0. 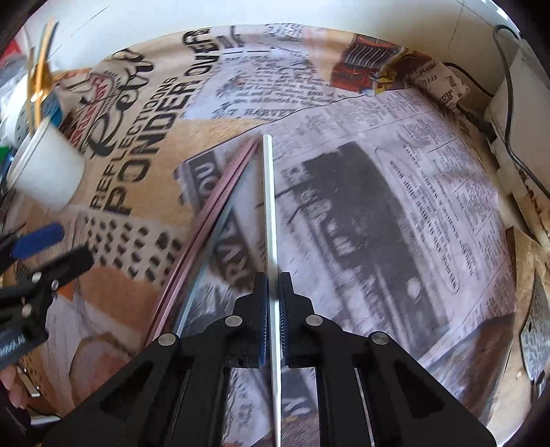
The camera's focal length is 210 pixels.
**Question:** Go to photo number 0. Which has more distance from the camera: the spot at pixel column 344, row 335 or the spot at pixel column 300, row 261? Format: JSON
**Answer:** {"result": "spot at pixel column 300, row 261"}

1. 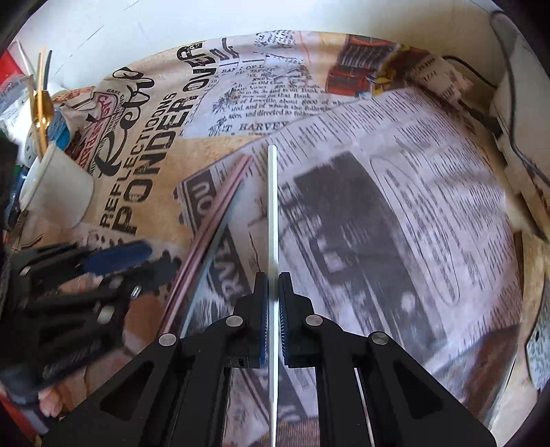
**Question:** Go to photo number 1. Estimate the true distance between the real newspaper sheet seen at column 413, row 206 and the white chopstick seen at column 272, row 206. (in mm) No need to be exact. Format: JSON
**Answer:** {"result_mm": 107}

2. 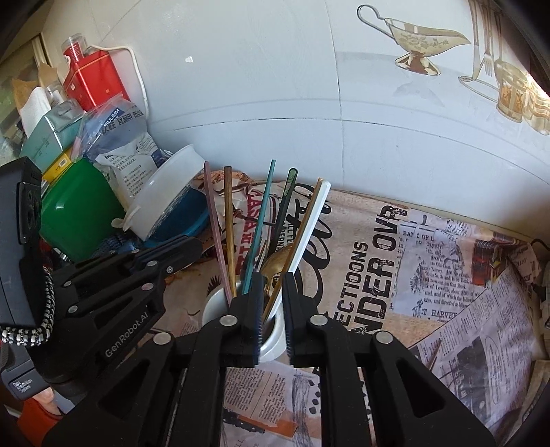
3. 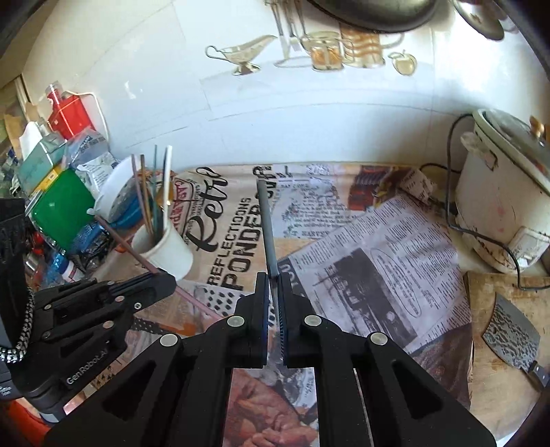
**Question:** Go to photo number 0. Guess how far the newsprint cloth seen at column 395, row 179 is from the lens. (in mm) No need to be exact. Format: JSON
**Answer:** {"result_mm": 144}

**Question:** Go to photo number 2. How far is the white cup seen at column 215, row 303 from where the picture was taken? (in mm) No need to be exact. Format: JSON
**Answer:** {"result_mm": 221}

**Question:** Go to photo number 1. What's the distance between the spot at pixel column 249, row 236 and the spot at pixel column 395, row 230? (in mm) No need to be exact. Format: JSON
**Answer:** {"result_mm": 104}

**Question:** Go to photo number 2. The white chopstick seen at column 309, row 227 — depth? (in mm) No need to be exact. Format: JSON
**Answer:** {"result_mm": 149}

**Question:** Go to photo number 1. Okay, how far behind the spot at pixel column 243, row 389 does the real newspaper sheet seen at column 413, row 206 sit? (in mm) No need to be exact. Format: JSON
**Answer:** {"result_mm": 21}

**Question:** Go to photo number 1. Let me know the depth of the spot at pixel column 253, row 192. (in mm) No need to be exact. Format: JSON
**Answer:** {"result_mm": 161}

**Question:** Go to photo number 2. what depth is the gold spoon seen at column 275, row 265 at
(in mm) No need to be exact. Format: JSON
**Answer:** {"result_mm": 177}

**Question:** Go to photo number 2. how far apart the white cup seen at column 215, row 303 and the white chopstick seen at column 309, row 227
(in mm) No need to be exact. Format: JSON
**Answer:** {"result_mm": 142}

